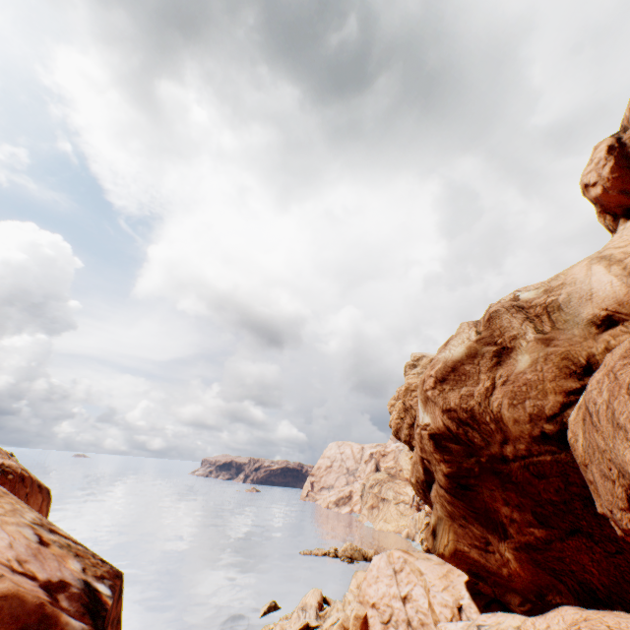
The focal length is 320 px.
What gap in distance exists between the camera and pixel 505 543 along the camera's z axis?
1633cm

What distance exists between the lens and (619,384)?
9766mm

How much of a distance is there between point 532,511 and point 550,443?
422cm

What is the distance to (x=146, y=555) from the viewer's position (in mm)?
54188

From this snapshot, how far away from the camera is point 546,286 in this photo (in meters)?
15.4

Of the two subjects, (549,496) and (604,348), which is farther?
(549,496)

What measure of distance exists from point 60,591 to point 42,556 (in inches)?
43.4

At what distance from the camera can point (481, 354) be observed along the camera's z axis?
671 inches

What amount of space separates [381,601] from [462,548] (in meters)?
11.7

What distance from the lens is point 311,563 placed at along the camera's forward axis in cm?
5819

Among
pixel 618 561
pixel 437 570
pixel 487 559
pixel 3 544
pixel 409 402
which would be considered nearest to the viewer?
pixel 3 544

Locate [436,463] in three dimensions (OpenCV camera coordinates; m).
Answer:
(7.06, 8.60, 18.28)

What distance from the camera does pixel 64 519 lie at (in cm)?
7300

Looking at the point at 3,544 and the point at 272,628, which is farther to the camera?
the point at 272,628

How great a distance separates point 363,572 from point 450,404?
78.7 ft

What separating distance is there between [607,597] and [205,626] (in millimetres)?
38498

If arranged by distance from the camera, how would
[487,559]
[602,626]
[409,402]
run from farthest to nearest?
[409,402] → [487,559] → [602,626]

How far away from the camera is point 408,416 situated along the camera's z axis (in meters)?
58.5

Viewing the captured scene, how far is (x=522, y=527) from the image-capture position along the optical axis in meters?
15.7

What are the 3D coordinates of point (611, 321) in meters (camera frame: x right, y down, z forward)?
(12.38, 0.27, 13.14)

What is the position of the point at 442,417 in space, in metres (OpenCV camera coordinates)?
(7.06, 5.69, 17.44)

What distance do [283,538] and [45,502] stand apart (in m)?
64.3
